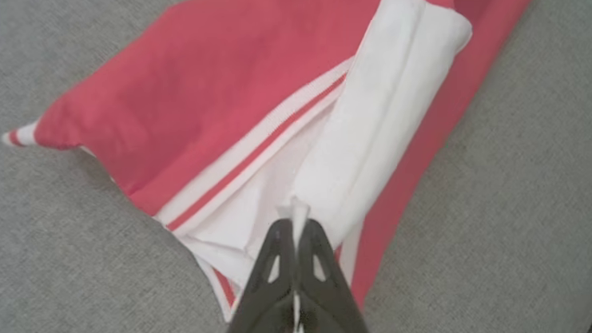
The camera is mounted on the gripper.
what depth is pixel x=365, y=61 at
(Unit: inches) 5.7 inches
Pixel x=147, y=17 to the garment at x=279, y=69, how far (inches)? 3.2 inches
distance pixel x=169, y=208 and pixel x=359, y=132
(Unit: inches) 3.6 inches
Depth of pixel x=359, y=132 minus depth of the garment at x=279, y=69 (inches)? -2.8 inches
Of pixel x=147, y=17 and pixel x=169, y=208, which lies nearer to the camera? pixel x=169, y=208
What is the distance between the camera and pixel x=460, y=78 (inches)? 8.9 inches
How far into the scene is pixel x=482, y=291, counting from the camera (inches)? 7.9 inches
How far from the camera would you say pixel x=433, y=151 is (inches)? 8.4 inches
